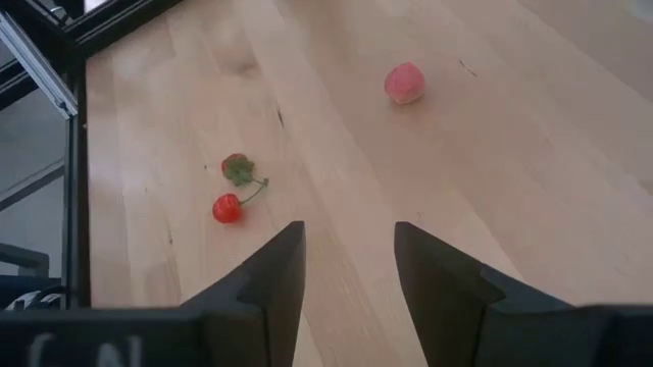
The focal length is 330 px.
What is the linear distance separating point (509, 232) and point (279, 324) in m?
0.203

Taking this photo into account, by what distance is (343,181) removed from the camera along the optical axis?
0.273 meters

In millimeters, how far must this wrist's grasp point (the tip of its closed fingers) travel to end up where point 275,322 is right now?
54

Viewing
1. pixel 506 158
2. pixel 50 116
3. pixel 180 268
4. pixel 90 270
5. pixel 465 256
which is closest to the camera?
pixel 465 256

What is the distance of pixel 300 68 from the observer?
1.127 feet

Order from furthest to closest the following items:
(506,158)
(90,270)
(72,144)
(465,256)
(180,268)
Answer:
(72,144), (90,270), (180,268), (506,158), (465,256)

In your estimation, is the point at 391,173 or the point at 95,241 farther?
the point at 95,241

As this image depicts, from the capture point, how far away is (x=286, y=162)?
0.299 m

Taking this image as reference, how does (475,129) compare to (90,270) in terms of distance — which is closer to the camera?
(475,129)

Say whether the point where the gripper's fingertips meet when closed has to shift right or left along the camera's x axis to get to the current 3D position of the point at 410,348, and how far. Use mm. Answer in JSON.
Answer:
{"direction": "right", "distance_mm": 42}

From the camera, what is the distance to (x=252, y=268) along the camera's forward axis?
0.070m

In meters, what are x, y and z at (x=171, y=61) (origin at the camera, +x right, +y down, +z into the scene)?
(-0.199, -0.158, 0.421)

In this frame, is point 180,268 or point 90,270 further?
point 90,270

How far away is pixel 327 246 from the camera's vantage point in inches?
10.00

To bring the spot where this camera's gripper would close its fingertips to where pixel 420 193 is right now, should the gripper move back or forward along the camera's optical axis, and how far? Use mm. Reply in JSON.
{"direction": "forward", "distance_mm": 140}

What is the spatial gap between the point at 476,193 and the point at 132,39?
0.506 meters

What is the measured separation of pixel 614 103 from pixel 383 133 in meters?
0.165

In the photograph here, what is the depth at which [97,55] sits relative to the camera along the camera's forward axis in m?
0.486

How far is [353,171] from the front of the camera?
27.4 centimetres

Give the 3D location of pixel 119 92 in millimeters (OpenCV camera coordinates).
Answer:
(-272, -121, 429)

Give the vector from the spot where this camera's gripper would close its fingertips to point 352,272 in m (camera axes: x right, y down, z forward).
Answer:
(0.007, 0.045, 0.130)

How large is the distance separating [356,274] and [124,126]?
33.5 centimetres

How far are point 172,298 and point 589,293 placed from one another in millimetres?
298

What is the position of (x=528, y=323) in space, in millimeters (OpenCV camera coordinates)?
(29, 20, 47)

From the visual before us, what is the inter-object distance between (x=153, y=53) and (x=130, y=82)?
5.0 cm

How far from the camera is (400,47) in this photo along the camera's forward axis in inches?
12.40

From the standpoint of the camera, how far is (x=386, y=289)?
228 mm
